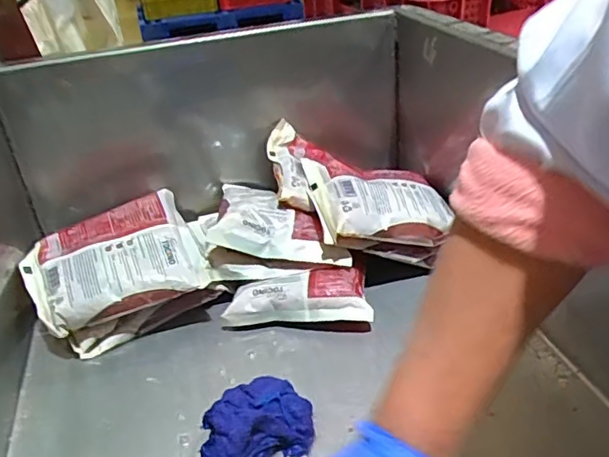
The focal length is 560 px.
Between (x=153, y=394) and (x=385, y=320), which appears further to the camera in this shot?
(x=385, y=320)

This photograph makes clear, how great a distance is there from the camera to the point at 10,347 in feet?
1.682

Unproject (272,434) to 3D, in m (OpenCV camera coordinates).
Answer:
(-0.024, 0.154, 0.424)

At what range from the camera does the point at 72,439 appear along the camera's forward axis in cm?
45.8

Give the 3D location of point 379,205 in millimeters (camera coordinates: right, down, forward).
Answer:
(76, -23, 572)

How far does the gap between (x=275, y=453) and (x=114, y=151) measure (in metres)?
0.425

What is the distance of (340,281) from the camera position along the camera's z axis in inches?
21.60

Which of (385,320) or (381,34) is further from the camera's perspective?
(381,34)

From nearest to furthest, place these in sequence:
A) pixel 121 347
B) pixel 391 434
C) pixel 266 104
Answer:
pixel 391 434 → pixel 121 347 → pixel 266 104

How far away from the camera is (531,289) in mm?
303

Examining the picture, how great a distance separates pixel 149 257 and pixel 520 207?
370 millimetres

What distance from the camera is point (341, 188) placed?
22.89 inches

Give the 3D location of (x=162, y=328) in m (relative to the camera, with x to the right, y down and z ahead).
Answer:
(-0.144, 0.101, 0.570)

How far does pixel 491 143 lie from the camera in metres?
0.312

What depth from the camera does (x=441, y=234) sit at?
0.575 meters

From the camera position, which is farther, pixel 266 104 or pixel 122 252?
pixel 266 104

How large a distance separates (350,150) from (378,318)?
0.293 metres

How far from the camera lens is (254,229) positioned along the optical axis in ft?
1.897

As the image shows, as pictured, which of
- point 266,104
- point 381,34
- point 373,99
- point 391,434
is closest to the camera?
point 391,434

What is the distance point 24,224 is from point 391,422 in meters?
0.497

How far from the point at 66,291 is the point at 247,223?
7.21 inches

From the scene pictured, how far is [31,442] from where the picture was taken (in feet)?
1.491

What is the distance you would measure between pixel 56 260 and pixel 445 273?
391mm
